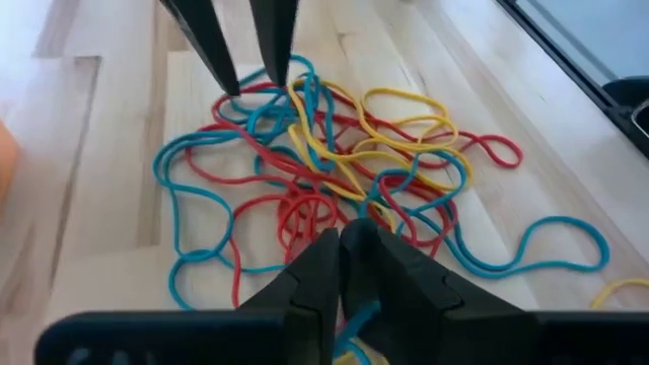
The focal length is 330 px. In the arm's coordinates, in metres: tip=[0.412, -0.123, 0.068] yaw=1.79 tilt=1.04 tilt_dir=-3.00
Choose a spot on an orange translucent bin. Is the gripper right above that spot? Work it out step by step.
Orange translucent bin: at (7, 142)
Where the gripper would land: (335, 301)
Gap right in the picture: about -0.175 m
Gap up in the picture: about 0.073 m
Picture right, in the arm's axes = (cos(yaw), sin(yaw)) = (cos(1.79), sin(1.79)) = (-0.217, 0.976)
Picture up, in the arm's axes = (-sin(yaw), cos(yaw)) = (-0.976, -0.217)
Move = gap right * picture right + gap up * picture up = -0.175 * (-0.217, 0.976) + 0.073 * (-0.976, -0.217) = (-0.033, -0.187) m
New position = tip + move = (0.412, -0.123) + (-0.033, -0.187) = (0.379, -0.310) m
Distance to move = sqrt((-0.033)^2 + (-0.187)^2) = 0.190 m
Lined up (within 0.02 m)? 0.190 >= 0.02, so no
